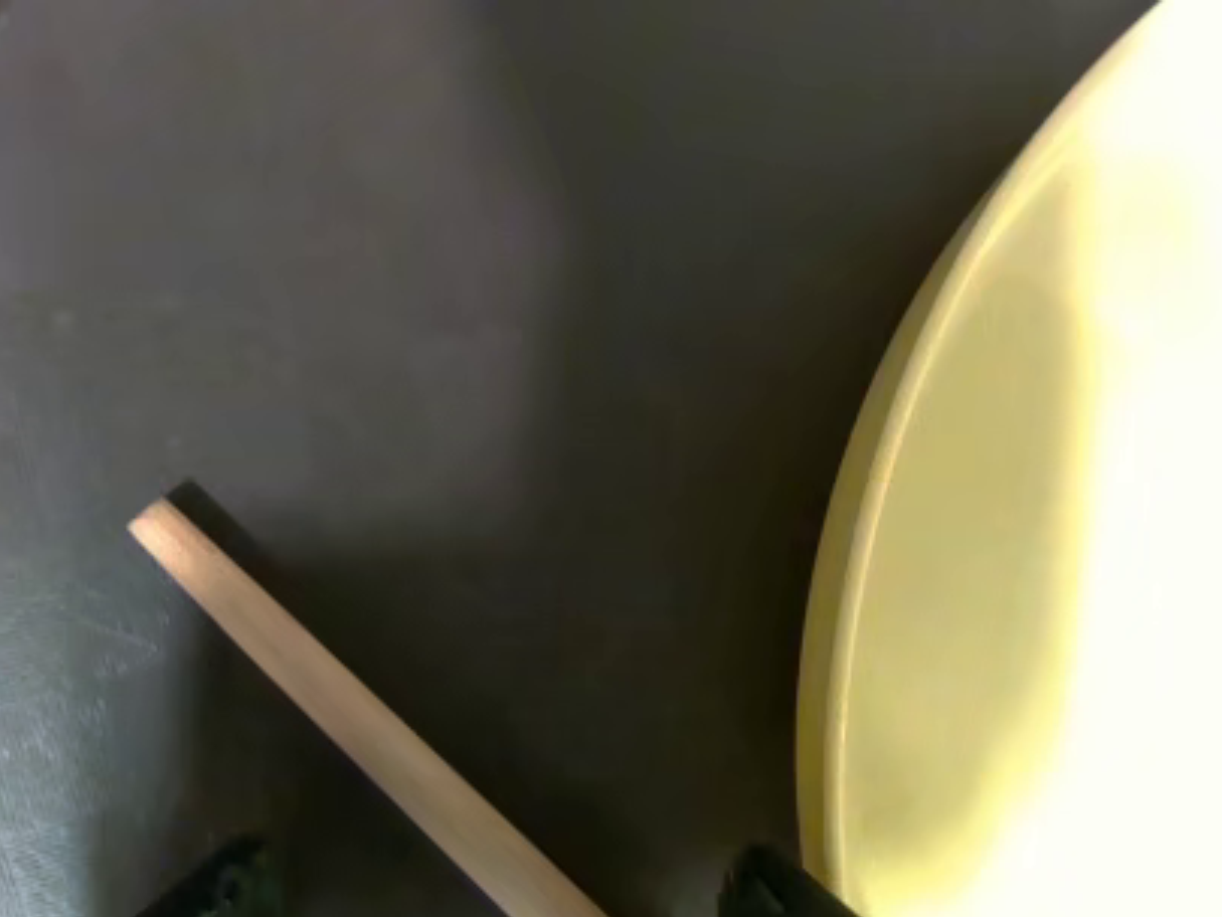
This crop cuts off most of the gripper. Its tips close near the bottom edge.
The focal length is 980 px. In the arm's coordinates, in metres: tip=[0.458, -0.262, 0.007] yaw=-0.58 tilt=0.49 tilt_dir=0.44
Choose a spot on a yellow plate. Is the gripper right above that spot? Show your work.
Yellow plate: at (1166, 544)
Going straight down, the gripper lands at: (473, 860)
Gap right in the picture ≈ 0.086 m
Gap up in the picture ≈ 0.033 m
Picture right, in the arm's axes = (cos(yaw), sin(yaw)) = (cos(-0.58), sin(-0.58)) = (0.836, -0.548)
Picture up, in the arm's axes = (-sin(yaw), cos(yaw)) = (0.548, 0.836)
Move = gap right × picture right + gap up × picture up = 0.086 × (0.836, -0.548) + 0.033 × (0.548, 0.836) = (0.090, -0.020) m
New position = tip + move = (0.458, -0.262) + (0.090, -0.020) = (0.548, -0.282) m
Distance to move = √(0.090² + (-0.020)²) = 0.092 m
Lined up (within 0.02 m)? 0.092 ≥ 0.02, so no
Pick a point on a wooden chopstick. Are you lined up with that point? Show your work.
Wooden chopstick: at (378, 749)
Going straight down, the gripper lands at: (473, 860)
Gap right in the picture ≈ -0.010 m
Gap up in the picture ≈ 0.013 m
Picture right, in the arm's axes = (cos(yaw), sin(yaw)) = (cos(-0.58), sin(-0.58)) = (0.836, -0.548)
Picture up, in the arm's axes = (-sin(yaw), cos(yaw)) = (0.548, 0.836)
Move = gap right × picture right + gap up × picture up = -0.010 × (0.836, -0.548) + 0.013 × (0.548, 0.836) = (-0.001, 0.016) m
New position = tip + move = (0.458, -0.262) + (-0.001, 0.016) = (0.457, -0.246) m
Distance to move = √((-0.001)² + 0.016²) = 0.016 m
Lined up (within 0.02 m)? 0.016 < 0.02, so yes
